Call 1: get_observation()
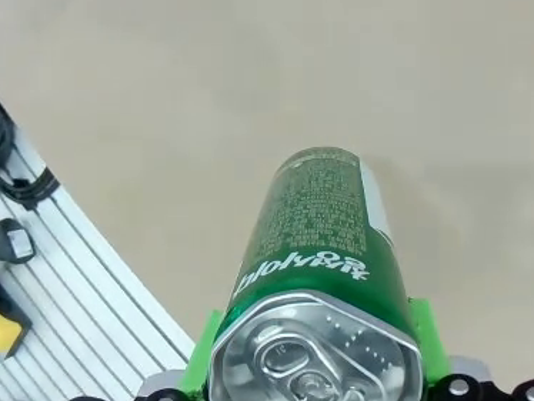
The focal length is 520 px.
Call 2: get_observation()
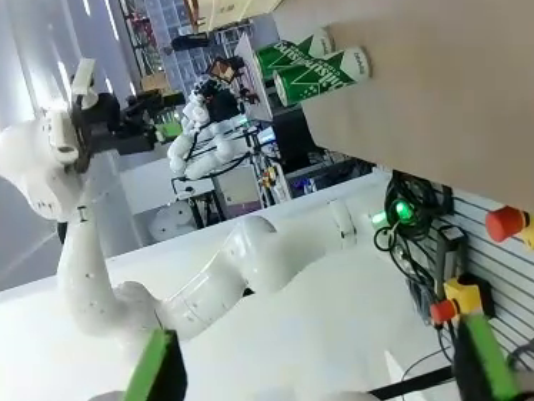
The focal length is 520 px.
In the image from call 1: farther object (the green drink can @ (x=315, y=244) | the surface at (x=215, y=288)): The surface at (x=215, y=288).
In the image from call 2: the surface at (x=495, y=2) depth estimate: 38.8 centimetres.
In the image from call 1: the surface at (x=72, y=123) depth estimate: 40.0 centimetres.
